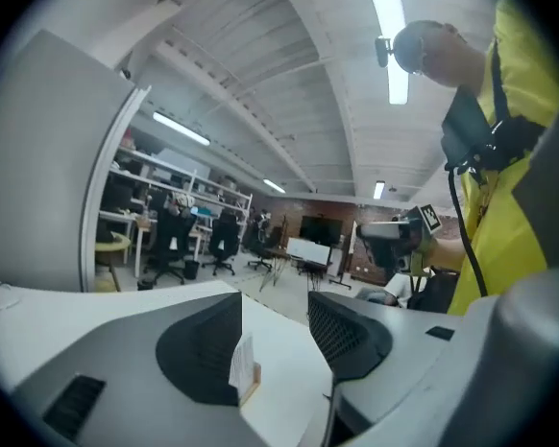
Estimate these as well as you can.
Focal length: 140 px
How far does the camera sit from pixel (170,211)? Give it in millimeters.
1479 millimeters.
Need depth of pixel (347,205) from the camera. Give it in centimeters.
448 centimeters.
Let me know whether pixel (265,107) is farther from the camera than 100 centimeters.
Yes.
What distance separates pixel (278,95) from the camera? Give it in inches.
64 inches.
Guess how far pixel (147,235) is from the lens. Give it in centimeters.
218 centimeters.
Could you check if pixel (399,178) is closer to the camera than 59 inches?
No.
